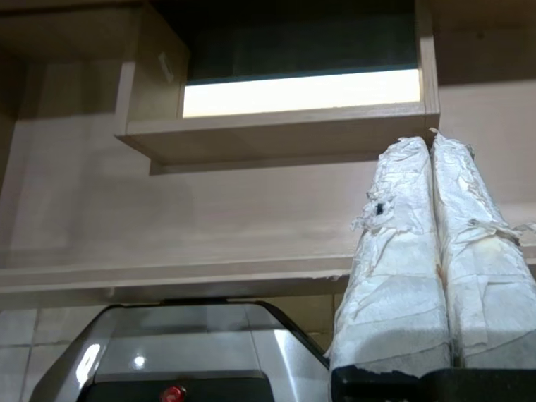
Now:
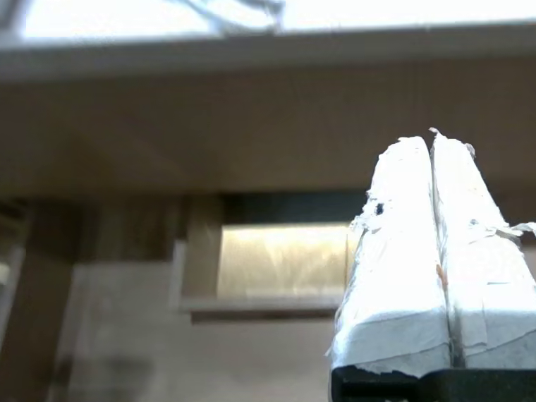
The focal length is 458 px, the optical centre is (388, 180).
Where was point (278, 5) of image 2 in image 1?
out of view
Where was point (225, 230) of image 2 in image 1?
[189, 84]
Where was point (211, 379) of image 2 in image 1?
[174, 232]
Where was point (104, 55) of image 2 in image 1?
out of view
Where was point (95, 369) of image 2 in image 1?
[41, 230]
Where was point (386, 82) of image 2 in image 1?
out of view
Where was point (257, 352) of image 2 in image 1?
[226, 202]
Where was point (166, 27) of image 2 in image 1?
out of view
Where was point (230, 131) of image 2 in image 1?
out of view
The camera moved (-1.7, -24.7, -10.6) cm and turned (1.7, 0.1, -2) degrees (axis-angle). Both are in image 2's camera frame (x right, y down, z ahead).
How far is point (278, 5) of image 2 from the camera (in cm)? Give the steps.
Same point in image 1: out of view, so can't triangulate
Depth by eye ≈ 30.7 cm
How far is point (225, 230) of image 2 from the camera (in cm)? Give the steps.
Same point in image 1: (189, 84)
Lens distortion: small
Without the rotation = (189, 84) rotated by (-1.7, -0.1, 2) degrees = (192, 91)
Parallax in y = 91 − 230 = -139 px
Pixels from centre = 91 − 180 = -89 px
Depth = (focal length × move down − pixels from centre × move ahead) / parallax = (458 × (-24.7) − (-89) × (-10.6)) / (-139) = (-11312.6 − 943.4) / (-139) = -12256 / (-139) = 88.2 cm
